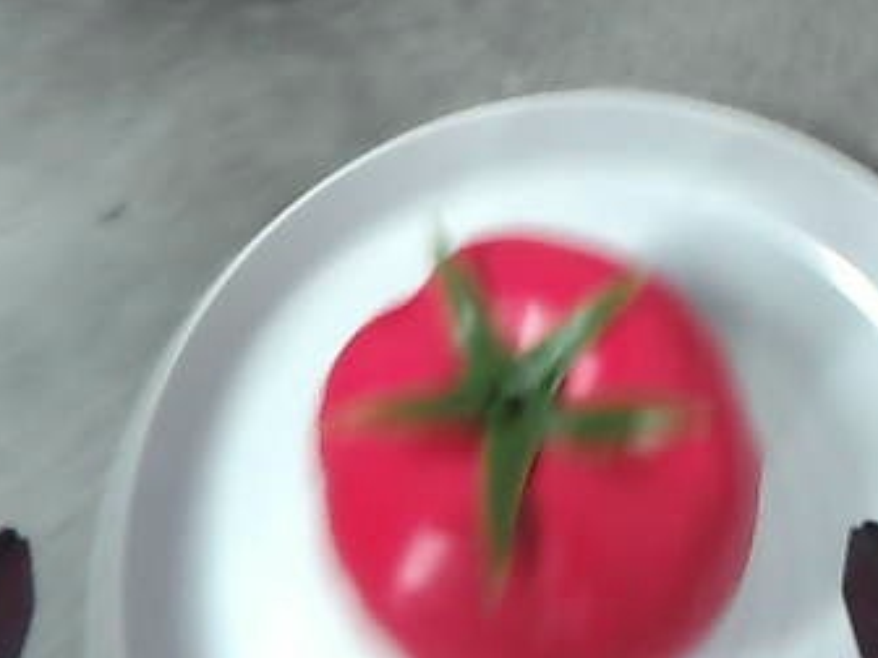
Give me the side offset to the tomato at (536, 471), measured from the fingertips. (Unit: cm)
Right: 1.4 centimeters.
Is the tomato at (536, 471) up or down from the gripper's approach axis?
Down.
